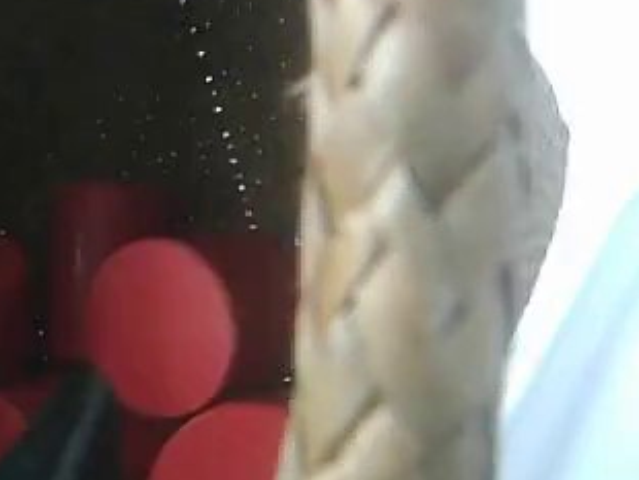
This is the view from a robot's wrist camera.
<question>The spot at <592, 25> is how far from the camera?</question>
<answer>50.2 centimeters</answer>
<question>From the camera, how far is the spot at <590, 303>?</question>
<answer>41.3 centimeters</answer>
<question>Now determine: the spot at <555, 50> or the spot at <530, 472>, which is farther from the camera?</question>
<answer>the spot at <555, 50></answer>
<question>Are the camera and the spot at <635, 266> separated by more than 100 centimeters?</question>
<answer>no</answer>
